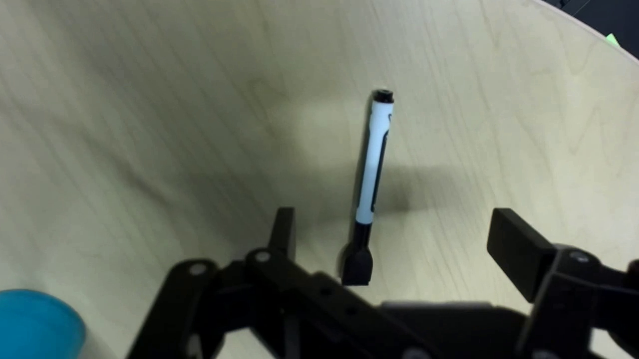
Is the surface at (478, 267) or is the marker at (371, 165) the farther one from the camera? the surface at (478, 267)
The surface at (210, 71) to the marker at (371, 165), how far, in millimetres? 93 millimeters
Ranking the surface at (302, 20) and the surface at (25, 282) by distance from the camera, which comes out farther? the surface at (25, 282)
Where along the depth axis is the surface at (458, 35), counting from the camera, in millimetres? 177 millimeters
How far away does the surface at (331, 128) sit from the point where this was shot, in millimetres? 192 millimeters
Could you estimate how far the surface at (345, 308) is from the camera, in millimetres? 86 millimeters
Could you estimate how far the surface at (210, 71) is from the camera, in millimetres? 174 millimeters
